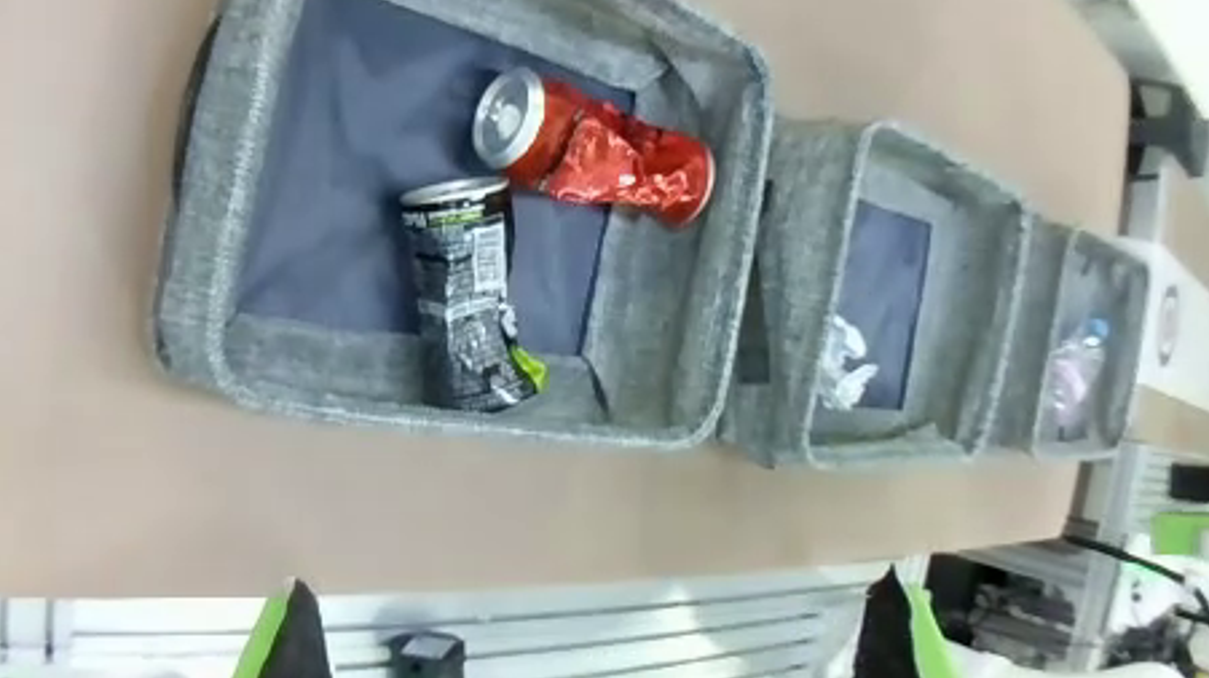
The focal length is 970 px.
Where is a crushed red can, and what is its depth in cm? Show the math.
Location: (566, 146)
Edge pixels: (573, 202), (612, 106)
Size in the image = √((612 - 573)² + (202 - 106)²) = 104 px
Actual size ≈ 5.3 cm
Depth = focal length × actual size / size in the image = 970 × 5.3 / 104 = 49.4 cm
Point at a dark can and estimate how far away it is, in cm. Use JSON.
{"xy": [459, 231], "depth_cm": 44.5}
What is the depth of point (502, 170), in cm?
46.4
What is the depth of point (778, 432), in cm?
58.4
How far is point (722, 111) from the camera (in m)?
0.526
